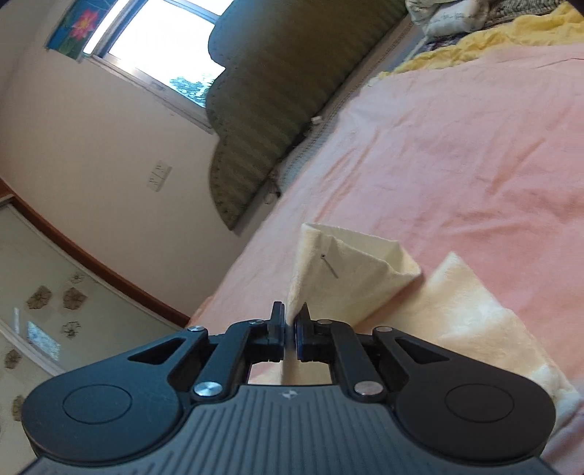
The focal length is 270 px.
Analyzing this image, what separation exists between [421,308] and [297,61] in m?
1.364

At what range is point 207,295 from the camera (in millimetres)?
1700

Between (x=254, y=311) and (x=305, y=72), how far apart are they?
4.026 ft

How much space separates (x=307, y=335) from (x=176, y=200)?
1533mm

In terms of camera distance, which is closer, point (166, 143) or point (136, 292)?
point (166, 143)

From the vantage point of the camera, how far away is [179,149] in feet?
4.344

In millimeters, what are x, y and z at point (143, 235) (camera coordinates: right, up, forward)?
(-938, 74, 1495)

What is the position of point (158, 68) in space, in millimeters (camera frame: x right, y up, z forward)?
(-772, 1017, 1153)

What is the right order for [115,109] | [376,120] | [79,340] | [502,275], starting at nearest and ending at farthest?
[502,275] → [376,120] → [79,340] → [115,109]

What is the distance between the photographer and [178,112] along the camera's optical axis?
1.247 meters

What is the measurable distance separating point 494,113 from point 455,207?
0.339 ft

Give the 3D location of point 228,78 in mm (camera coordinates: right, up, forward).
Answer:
(-331, 849, 1144)

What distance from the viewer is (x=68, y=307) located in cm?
112.3

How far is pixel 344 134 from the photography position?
0.490 meters

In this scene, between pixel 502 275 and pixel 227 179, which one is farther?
pixel 227 179

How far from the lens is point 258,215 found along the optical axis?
4.892ft

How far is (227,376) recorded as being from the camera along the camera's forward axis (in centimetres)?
6.1

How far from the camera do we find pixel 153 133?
1276mm

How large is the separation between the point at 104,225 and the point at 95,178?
31.3cm

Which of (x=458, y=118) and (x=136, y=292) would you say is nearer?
(x=458, y=118)

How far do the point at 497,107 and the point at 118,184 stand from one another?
1740mm

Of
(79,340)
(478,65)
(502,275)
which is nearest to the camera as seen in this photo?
(502,275)

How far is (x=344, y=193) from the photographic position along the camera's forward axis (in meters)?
0.359
